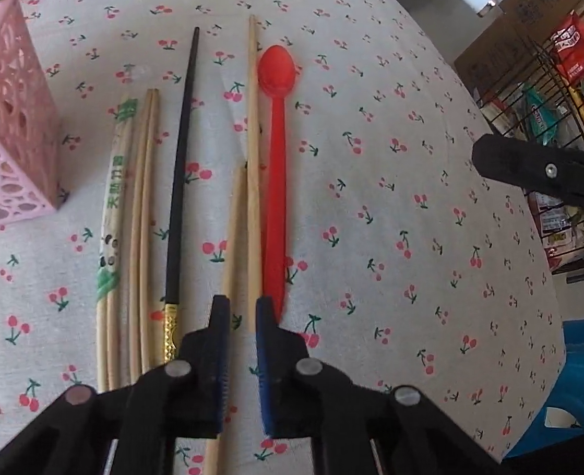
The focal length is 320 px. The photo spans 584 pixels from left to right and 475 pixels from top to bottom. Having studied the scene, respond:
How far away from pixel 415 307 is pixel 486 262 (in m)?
0.090

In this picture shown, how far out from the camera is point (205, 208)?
16.5 centimetres

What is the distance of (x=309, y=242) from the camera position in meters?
0.181

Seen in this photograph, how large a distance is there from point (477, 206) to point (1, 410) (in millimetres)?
360

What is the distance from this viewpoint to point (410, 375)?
0.591 feet

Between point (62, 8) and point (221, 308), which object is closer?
point (221, 308)

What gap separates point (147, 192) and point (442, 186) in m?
0.213

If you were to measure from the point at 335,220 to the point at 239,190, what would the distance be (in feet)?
0.196

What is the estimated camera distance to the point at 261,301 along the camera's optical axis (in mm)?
116

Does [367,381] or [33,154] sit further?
[367,381]

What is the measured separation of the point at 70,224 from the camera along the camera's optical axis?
136 mm

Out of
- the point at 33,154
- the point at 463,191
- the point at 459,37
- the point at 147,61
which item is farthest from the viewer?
the point at 459,37

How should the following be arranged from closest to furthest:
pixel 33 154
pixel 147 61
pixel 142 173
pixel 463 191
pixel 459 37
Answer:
pixel 33 154
pixel 142 173
pixel 147 61
pixel 463 191
pixel 459 37

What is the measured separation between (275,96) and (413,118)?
0.417 feet

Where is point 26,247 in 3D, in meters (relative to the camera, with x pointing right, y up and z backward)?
(-0.135, -0.007, -0.124)

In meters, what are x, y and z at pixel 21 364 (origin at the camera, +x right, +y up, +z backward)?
(-0.130, -0.066, -0.107)

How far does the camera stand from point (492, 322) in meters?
0.214

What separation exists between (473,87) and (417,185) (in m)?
0.940

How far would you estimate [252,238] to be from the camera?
16.4 centimetres

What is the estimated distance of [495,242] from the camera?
0.787 feet

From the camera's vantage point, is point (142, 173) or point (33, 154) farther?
point (142, 173)

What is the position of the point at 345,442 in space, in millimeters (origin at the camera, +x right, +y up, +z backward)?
(13, -42, -56)

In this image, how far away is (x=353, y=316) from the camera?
178mm
